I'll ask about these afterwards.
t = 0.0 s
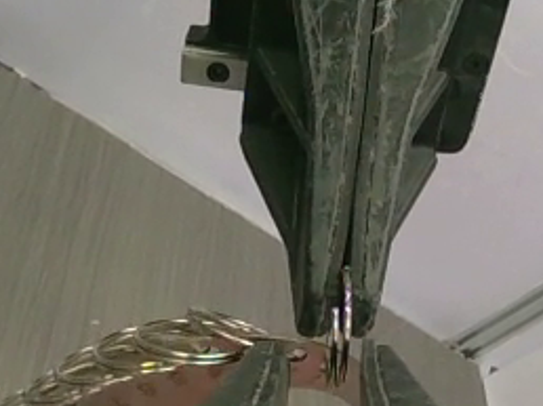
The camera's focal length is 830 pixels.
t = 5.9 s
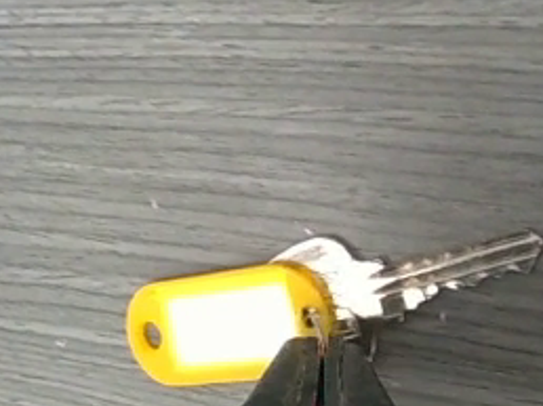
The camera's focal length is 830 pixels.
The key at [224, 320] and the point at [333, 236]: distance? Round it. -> Approx. 3cm.
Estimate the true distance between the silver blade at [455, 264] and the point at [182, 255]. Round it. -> Approx. 6cm.
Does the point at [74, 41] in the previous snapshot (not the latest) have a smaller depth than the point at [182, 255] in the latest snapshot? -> Nope.
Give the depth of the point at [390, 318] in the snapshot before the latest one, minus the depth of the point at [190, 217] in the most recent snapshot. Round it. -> 81cm.
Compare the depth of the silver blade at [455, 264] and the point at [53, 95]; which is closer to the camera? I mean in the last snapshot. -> The silver blade at [455, 264].
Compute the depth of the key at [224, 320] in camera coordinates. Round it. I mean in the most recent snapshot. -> Approx. 16cm.
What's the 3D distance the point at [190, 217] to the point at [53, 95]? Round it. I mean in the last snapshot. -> Approx. 4cm.
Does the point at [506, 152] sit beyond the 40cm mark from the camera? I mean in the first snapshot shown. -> Yep.
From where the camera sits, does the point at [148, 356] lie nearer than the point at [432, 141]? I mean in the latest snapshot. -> Nope.
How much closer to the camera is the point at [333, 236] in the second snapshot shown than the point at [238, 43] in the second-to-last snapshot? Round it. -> 7cm.
